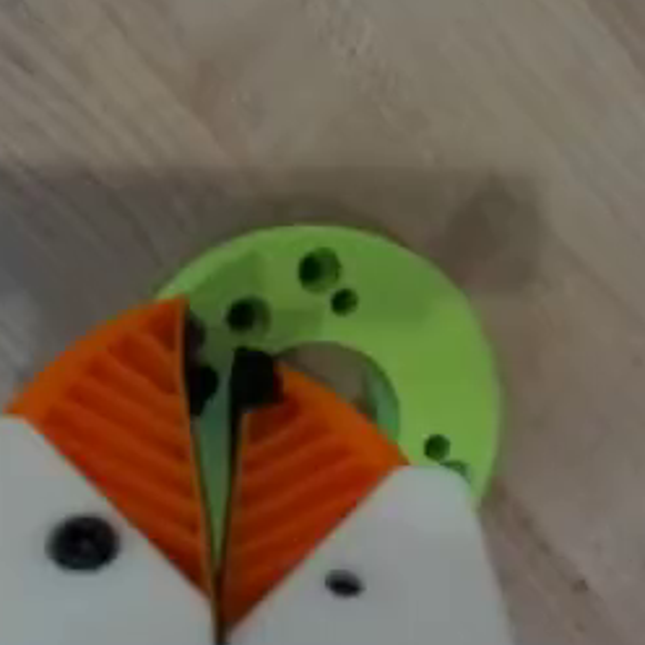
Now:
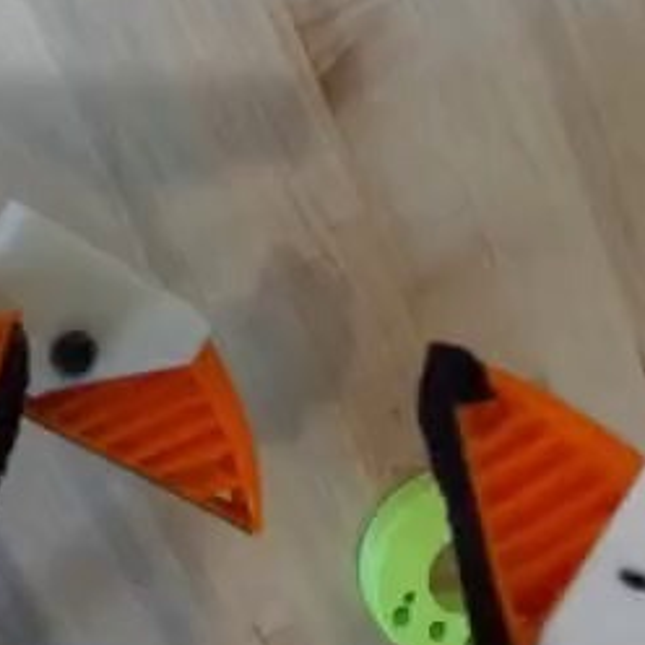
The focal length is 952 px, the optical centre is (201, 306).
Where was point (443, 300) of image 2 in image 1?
[260, 85]
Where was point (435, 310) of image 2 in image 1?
[251, 107]
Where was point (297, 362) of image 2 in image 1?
[18, 261]
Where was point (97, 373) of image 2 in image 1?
moved
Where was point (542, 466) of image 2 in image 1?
on the gripper
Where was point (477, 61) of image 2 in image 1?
out of view
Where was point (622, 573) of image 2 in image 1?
on the gripper
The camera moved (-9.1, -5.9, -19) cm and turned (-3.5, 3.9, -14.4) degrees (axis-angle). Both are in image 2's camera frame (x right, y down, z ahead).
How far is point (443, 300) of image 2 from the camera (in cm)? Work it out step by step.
In image 1: (260, 85)
Lens distortion: small
Corrected for the turn = (260, 85) rotated by (3.5, -3.9, 14.4) degrees = (257, 38)
Shift in y = 38 - 300 = -262 px
Pixels from centre = 38 - 306 = -268 px
Depth = (focal length · move down - pixels from centre · move ahead) / shift = (952 · (-5.9) - (-268) · (-19)) / (-262) = (-5616.8 - 5092) / (-262) = -10708.8 / (-262) = 40.9 cm
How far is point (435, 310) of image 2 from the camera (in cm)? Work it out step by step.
In image 1: (251, 107)
Lens distortion: small
Corrected for the turn = (251, 107) rotated by (3.5, -3.9, 14.4) degrees = (243, 58)
Shift in y = 58 - 310 = -252 px
Pixels from centre = 58 - 306 = -248 px
Depth = (focal length · move down - pixels from centre · move ahead) / shift = (952 · (-5.9) - (-248) · (-19)) / (-252) = (-5616.8 - 4712) / (-252) = -10328.8 / (-252) = 41.0 cm
